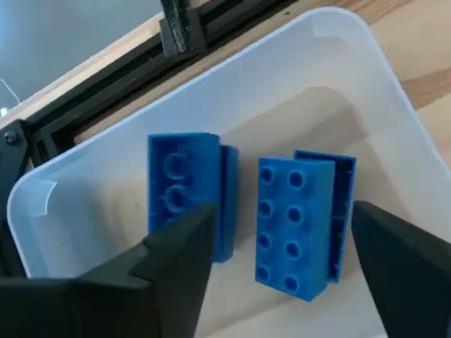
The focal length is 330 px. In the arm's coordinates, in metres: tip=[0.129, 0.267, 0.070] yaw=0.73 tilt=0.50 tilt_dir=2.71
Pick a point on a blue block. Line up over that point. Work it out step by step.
Blue block: pixel (296, 181)
Spot straight below the gripper: (300, 212)
Offset right in the picture: about -0.002 m
Offset up in the picture: about 0.014 m
Picture right, in the arm's axes = (cos(yaw), sin(yaw)) = (cos(0.73), sin(0.73)) = (0.745, 0.667)
Picture up, in the arm's axes = (-sin(yaw), cos(yaw)) = (-0.667, 0.745)
Move = offset right * picture right + offset up * picture up = -0.002 * (0.745, 0.667) + 0.014 * (-0.667, 0.745) = (-0.011, 0.009) m
New position = tip + move = (0.129, 0.267) + (-0.011, 0.009) = (0.118, 0.276) m
Length of the move = sqrt((-0.011)^2 + 0.009^2) = 0.014 m
Already lined up (within 0.02 m)? 0.014 < 0.02, so yes
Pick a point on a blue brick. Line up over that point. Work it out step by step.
Blue brick: pixel (192, 164)
Spot straight below the gripper: (300, 212)
Offset right in the picture: about -0.053 m
Offset up in the picture: about 0.023 m
Picture right, in the arm's axes = (cos(yaw), sin(yaw)) = (cos(0.73), sin(0.73)) = (0.745, 0.667)
Picture up, in the arm's axes = (-sin(yaw), cos(yaw)) = (-0.667, 0.745)
Move = offset right * picture right + offset up * picture up = -0.053 * (0.745, 0.667) + 0.023 * (-0.667, 0.745) = (-0.055, -0.018) m
New position = tip + move = (0.129, 0.267) + (-0.055, -0.018) = (0.074, 0.249) m
Length of the move = sqrt((-0.055)^2 + (-0.018)^2) = 0.058 m
Already lined up (within 0.02 m)? 0.058 >= 0.02, so no
